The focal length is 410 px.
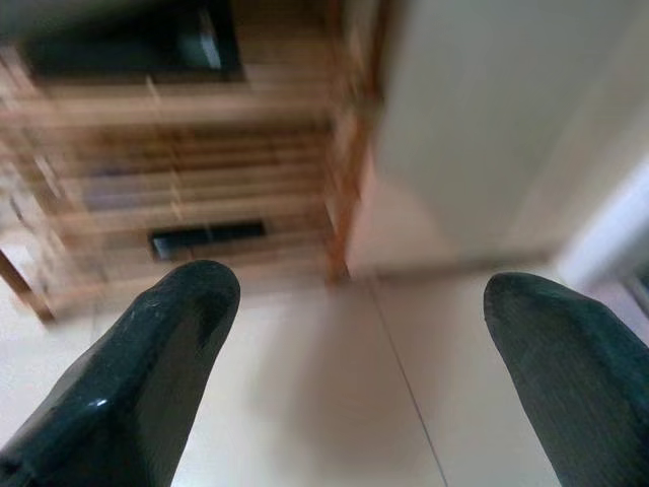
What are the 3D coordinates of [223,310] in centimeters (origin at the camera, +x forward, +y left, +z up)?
(9.1, 2.3, -1.5)

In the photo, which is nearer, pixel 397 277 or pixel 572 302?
pixel 572 302

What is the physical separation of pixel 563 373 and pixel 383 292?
837 millimetres

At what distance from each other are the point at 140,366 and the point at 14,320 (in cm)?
97.3

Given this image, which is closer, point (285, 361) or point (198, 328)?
point (198, 328)

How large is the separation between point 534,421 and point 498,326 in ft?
0.071

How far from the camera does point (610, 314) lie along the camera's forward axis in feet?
0.232

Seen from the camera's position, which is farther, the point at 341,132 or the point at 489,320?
the point at 341,132

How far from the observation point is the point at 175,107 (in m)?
0.511

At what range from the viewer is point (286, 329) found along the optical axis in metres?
0.834

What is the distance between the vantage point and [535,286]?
8.5 centimetres

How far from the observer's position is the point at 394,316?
0.867 meters

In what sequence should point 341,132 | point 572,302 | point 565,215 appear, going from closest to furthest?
point 572,302, point 341,132, point 565,215

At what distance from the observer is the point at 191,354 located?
0.246ft

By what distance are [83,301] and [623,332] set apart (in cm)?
94.2

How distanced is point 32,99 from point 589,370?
0.592m

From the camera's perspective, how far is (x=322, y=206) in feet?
2.587

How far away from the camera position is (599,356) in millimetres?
63

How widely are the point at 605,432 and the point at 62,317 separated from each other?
0.969m

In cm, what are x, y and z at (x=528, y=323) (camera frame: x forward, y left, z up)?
(8.2, -4.0, -1.6)

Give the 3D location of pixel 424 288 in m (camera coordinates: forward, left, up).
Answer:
(0.911, -0.214, -0.102)

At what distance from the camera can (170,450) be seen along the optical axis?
70 millimetres

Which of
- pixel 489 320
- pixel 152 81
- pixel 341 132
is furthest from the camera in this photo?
pixel 341 132
